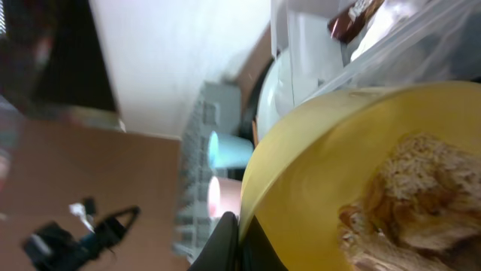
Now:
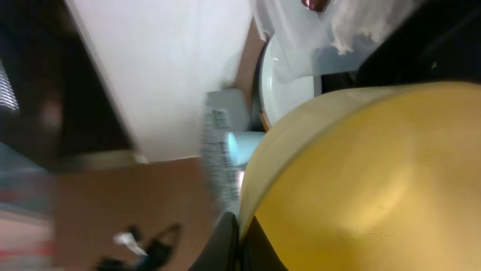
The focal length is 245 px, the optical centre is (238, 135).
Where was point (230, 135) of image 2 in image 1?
[214, 134]
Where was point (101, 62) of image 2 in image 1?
[102, 17]
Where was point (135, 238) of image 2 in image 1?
[87, 211]
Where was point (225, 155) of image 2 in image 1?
[203, 152]
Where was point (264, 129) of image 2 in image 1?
[252, 138]
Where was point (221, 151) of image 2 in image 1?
[200, 147]
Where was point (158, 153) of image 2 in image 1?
[140, 124]
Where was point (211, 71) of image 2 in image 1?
[215, 61]
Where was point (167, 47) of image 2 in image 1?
[177, 24]
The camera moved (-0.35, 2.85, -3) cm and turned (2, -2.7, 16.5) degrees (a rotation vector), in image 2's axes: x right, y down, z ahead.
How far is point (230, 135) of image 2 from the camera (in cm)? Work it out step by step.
Match in image 1: (214, 134)
Lens distortion: small
Corrected for the turn = (214, 134) rotated by (-2, 2.7, -16.5) degrees = (227, 148)
Disparity in y = 148 - 135 = 13 px
Pixels from centre = 148 - 135 = 13 px
Depth = (focal length × move down - pixels from centre × move ahead) / disparity = (245 × 2.85 - 13 × (-3)) / 13 = (698.25 - (-39)) / 13 = 737.25 / 13 = 56.7 cm
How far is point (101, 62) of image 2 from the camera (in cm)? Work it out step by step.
Match in image 1: (102, 17)
Lens distortion: small
Corrected for the turn = (102, 17) rotated by (-2, 2.7, -16.5) degrees = (93, 70)
Disparity in x = 93 - 101 = -8 px, too small to triangulate
Depth ≈ 61.5 cm
